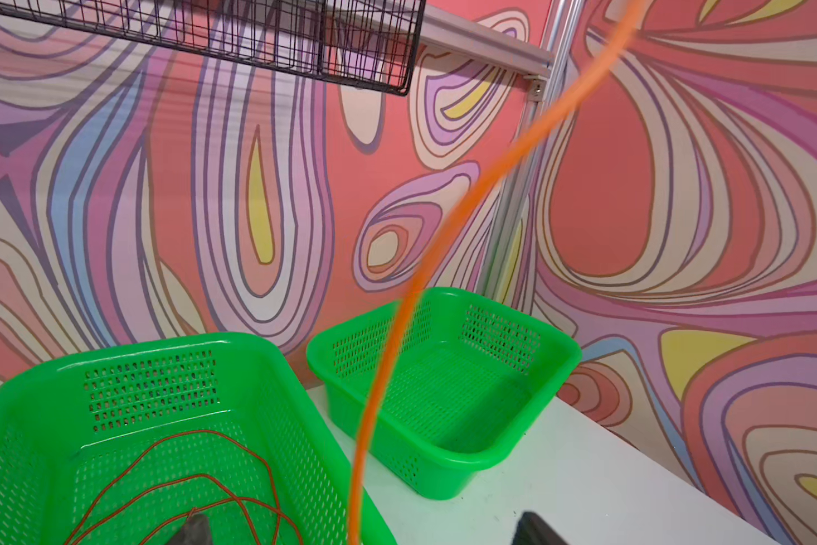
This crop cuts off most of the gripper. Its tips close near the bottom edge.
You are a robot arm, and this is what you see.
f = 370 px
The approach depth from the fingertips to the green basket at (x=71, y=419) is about 0.24 m.
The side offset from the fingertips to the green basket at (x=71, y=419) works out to 0.30 m left.
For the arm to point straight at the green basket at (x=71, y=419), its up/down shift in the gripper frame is 0.17 m down.
